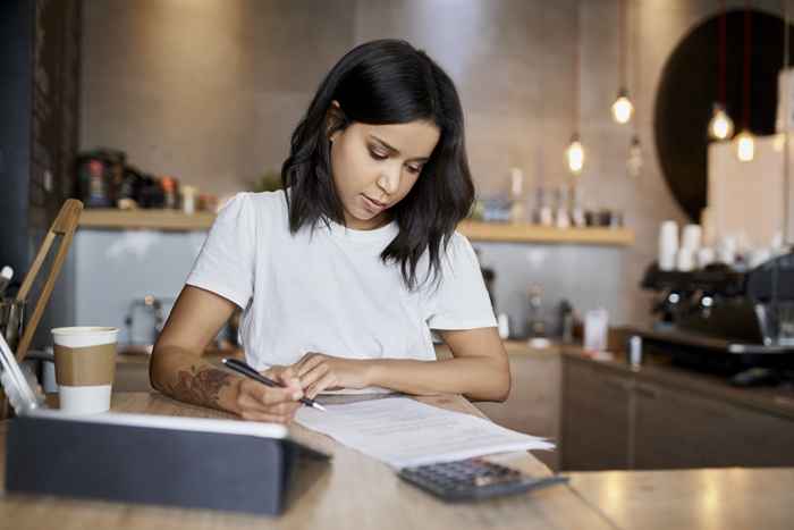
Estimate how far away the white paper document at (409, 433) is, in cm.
106.0
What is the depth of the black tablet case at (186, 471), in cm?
79.3
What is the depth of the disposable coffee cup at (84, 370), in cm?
110.4
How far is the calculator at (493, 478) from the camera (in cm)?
83.9
